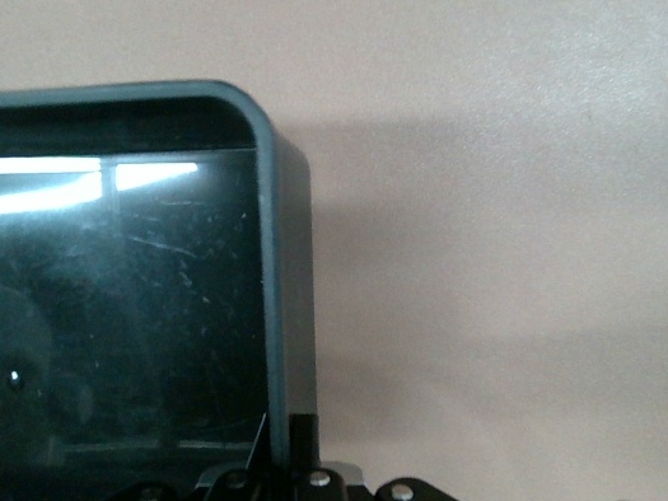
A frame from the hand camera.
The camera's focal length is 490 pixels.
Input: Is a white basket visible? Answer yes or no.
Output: no
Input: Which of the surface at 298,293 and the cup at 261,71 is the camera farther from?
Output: I'd need a view that shows the cup, and this one doesn't.
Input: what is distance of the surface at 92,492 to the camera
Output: approx. 216 mm
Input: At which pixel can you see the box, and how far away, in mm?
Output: 288,323, 127 mm
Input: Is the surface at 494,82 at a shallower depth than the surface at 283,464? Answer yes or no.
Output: no
